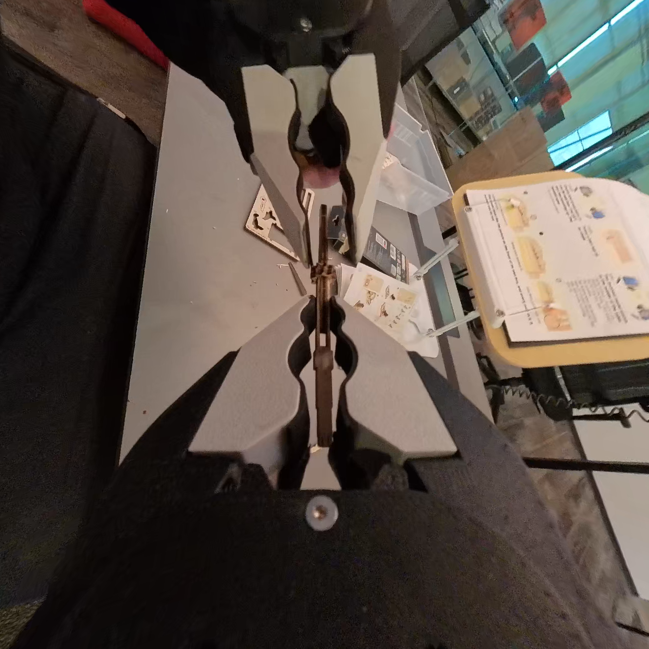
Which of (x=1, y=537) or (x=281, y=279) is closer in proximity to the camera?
(x=1, y=537)

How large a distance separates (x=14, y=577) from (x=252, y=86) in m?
0.361

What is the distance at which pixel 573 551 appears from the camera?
2451 millimetres

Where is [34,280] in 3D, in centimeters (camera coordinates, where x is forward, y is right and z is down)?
(22.0, -23.4, -3.5)

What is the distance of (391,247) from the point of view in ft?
1.848

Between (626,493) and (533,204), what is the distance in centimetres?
458.2

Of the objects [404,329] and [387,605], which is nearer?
[387,605]

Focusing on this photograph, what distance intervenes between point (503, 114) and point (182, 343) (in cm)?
645.8

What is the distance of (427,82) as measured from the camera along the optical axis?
14.030 feet

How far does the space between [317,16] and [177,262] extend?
0.244 metres

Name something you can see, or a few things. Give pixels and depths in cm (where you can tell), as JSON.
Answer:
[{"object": "grey bench", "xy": [196, 267], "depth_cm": 31.2}, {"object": "cut-out wooden sheet", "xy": [263, 224], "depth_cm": 39.1}, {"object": "instruction leaflet", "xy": [382, 298], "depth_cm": 46.9}, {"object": "clipboard stand", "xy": [561, 267], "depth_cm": 42.7}, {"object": "clear plastic box", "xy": [411, 179]}, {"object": "dark packet", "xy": [386, 253], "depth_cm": 54.0}]

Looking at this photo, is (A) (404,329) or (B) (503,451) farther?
(A) (404,329)

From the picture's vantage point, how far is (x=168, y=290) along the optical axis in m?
0.285

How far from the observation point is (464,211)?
18.09 inches

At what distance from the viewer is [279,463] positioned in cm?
7.3

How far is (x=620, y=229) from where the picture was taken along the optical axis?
0.438 metres

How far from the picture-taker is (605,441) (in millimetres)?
3210

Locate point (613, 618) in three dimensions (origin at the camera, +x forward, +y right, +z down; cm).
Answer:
(252.8, 267.9, 272.9)
